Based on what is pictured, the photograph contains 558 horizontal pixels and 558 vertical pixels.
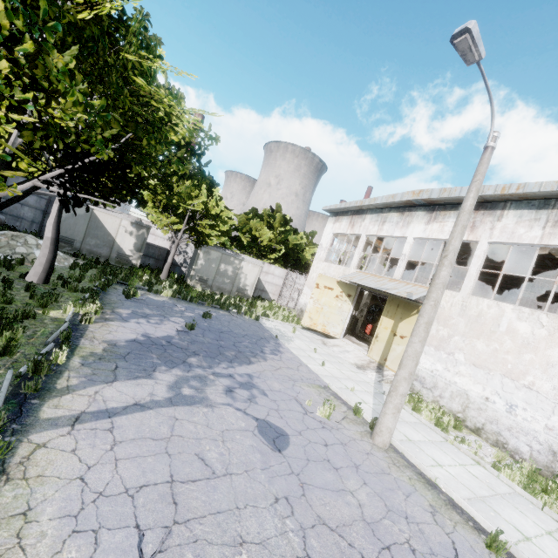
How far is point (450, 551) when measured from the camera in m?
4.88

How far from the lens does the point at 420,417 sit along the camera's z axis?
1053 centimetres

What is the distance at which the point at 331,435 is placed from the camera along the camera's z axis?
7312mm

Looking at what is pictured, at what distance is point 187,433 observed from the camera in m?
5.51

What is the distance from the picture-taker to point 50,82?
122 inches

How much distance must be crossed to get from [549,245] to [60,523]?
15.8 metres

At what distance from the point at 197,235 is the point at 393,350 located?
14.6m

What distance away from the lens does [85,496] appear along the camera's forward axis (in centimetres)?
368

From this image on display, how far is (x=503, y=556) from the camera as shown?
5.18m

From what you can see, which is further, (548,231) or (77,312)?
(548,231)

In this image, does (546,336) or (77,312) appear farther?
(546,336)

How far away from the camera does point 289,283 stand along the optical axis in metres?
29.6

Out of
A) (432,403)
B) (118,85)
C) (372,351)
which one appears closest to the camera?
(118,85)

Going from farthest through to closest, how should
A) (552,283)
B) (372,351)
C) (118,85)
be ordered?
(552,283) > (372,351) > (118,85)

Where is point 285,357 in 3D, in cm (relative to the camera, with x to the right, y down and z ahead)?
(29, 351, 1255)

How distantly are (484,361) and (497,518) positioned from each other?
6.75 m

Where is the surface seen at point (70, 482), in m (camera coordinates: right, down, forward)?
(-2.83, 2.76, 3.79)

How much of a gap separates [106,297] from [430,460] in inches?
517

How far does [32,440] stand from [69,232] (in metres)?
17.7

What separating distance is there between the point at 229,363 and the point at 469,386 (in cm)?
1014

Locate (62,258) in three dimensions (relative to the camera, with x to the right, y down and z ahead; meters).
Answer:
(-11.81, -1.12, 15.21)

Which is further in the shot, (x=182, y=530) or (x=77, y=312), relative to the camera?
(x=77, y=312)

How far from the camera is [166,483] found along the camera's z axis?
14.0ft
